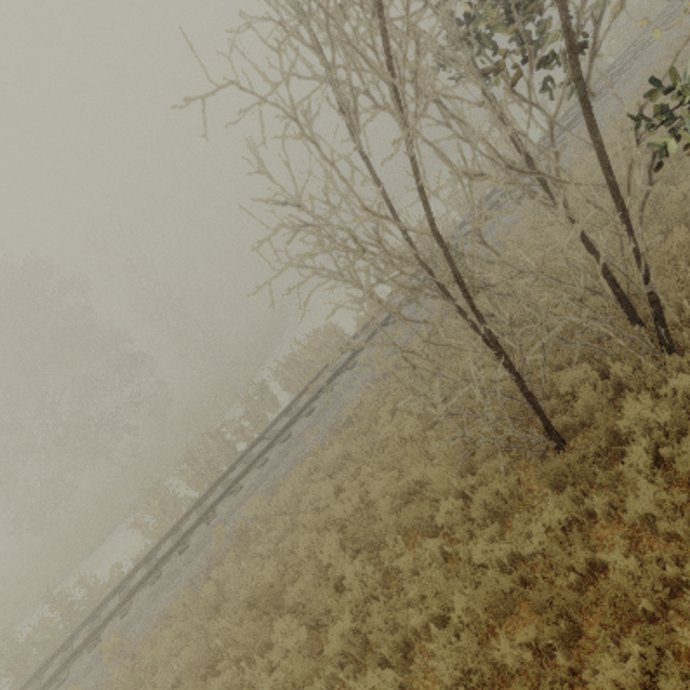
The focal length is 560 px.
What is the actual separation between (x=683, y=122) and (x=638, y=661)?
16.9 feet

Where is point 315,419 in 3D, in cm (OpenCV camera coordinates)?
(-82, 216, 1549)

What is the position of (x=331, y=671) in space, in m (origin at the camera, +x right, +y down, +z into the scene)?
(-0.19, 4.48, 7.28)

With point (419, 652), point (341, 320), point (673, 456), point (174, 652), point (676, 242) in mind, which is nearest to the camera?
point (673, 456)

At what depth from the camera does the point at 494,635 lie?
6.14 metres

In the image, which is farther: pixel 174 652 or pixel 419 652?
pixel 174 652

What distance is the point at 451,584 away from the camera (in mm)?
6592

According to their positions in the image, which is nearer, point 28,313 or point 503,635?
point 503,635

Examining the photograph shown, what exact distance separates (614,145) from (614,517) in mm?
14549

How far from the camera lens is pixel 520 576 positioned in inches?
249

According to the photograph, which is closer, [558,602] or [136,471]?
[558,602]

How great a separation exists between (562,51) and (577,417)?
467cm

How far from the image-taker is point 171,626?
12.1m

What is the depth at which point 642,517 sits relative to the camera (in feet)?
18.6

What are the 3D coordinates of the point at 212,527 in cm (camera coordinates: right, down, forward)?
(-343, 480, 1422)

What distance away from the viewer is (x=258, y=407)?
2214 centimetres

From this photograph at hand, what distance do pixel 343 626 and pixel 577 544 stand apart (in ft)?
10.8

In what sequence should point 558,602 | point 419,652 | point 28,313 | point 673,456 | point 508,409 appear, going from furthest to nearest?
point 28,313, point 508,409, point 419,652, point 673,456, point 558,602

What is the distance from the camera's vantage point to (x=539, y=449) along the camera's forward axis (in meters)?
7.47

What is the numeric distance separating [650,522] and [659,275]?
4.76 metres

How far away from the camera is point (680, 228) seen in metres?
10.2
